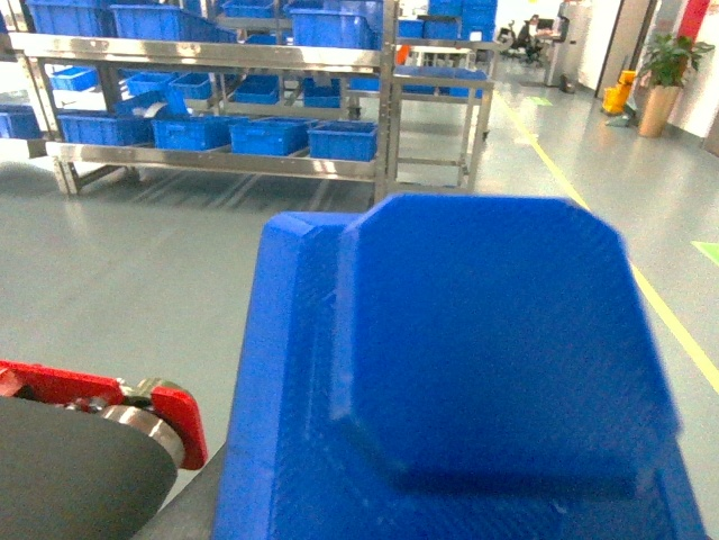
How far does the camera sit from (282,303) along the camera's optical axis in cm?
7.3

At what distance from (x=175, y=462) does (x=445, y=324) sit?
40.7cm

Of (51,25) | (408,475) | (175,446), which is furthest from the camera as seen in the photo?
(51,25)

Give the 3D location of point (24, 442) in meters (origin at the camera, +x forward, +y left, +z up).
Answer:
(0.330, 0.252, -0.118)

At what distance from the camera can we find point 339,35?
2157 millimetres

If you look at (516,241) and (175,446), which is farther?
(175,446)

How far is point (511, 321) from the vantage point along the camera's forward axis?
2.39 inches

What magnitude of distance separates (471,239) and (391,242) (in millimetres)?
11

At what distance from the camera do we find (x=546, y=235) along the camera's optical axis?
2.50 inches

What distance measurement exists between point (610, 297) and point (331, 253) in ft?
0.138

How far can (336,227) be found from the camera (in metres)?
0.078

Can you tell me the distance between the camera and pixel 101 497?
318 mm

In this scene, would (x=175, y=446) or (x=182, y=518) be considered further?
(x=175, y=446)

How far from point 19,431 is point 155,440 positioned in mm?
94

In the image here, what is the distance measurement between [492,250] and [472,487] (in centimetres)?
3.1

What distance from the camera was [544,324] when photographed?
0.200ft

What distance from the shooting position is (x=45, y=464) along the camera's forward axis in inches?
12.56

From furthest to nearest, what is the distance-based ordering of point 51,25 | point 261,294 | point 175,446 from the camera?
1. point 51,25
2. point 175,446
3. point 261,294

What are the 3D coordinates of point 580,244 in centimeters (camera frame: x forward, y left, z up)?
(6.3, -2.9, 0.5)

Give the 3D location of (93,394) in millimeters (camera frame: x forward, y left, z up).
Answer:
(404, 246, -101)

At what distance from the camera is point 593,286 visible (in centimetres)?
6.3
